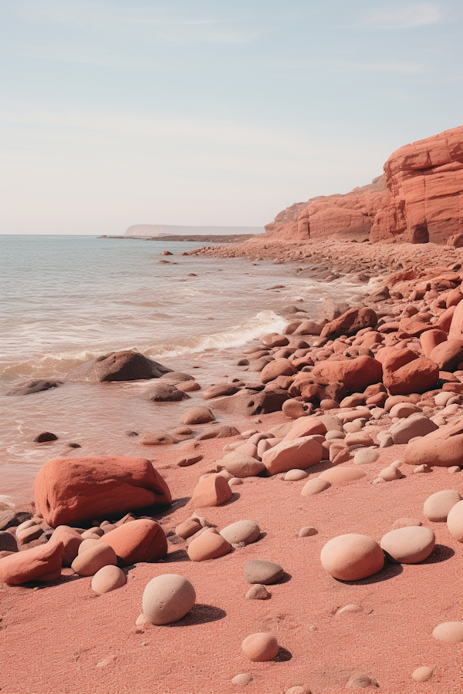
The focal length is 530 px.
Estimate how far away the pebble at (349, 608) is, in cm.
224.2
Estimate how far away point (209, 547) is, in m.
3.088
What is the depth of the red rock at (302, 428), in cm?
484.4
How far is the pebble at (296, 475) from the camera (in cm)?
403.9
